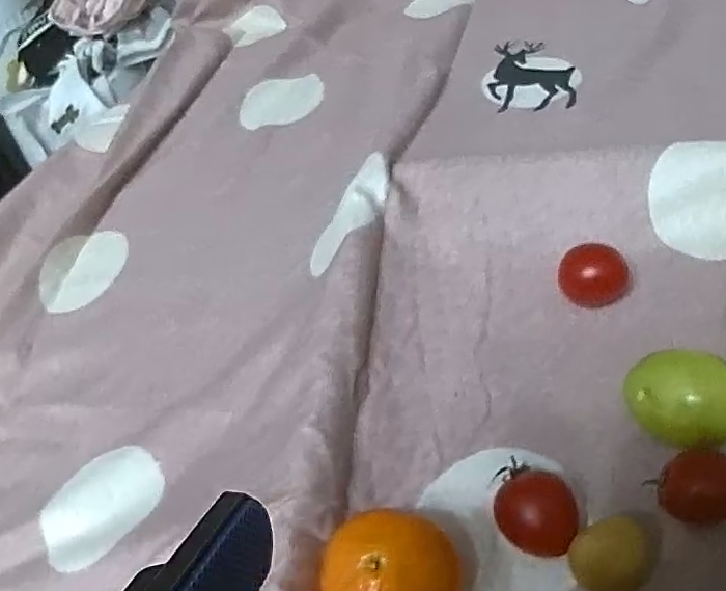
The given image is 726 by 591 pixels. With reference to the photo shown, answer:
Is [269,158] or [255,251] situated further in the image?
[269,158]

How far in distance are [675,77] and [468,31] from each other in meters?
0.181

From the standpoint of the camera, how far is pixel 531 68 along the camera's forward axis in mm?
426

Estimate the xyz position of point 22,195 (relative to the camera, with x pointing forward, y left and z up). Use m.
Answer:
(0.449, 0.274, 0.076)

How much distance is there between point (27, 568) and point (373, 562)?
7.30 inches

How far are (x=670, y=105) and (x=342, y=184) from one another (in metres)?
0.211

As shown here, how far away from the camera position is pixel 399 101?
0.414 m

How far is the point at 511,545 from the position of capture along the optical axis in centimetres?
20.9

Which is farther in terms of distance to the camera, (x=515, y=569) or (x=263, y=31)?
(x=263, y=31)

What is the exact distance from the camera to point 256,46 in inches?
21.70

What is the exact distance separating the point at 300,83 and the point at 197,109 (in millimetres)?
90

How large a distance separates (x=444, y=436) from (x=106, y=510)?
0.159 meters

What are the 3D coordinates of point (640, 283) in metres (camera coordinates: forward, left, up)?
(0.273, -0.126, 0.006)

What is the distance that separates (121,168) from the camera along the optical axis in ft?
1.464

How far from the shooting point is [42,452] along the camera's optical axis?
0.989 feet

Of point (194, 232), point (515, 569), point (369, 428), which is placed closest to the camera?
point (515, 569)

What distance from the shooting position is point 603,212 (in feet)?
0.959

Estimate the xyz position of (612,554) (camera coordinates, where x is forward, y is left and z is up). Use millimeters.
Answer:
(176, -74, -81)

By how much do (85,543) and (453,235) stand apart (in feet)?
0.746

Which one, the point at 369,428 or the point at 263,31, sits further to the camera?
the point at 263,31

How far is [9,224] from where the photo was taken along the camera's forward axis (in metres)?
0.431

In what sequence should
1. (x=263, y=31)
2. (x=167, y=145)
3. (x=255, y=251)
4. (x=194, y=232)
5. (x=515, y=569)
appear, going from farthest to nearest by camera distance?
(x=263, y=31), (x=167, y=145), (x=194, y=232), (x=255, y=251), (x=515, y=569)

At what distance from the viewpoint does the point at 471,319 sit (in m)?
0.283
